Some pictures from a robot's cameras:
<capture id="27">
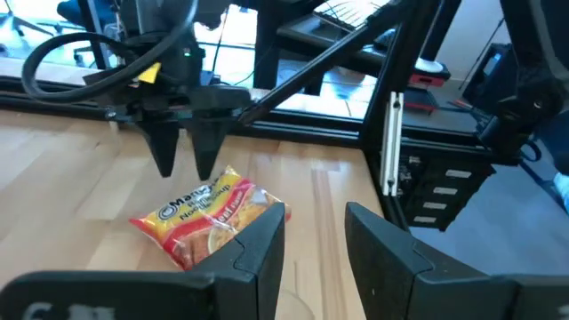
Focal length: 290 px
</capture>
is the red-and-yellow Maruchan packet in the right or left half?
Left

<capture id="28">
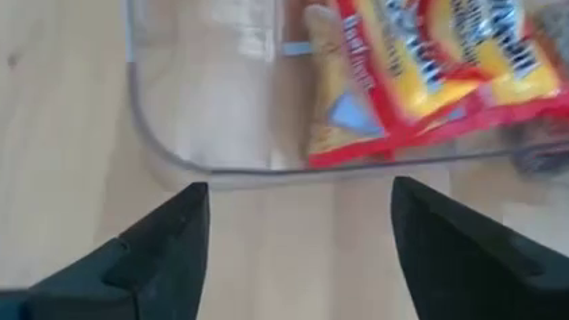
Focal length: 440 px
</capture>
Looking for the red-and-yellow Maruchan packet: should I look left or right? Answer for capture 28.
Right

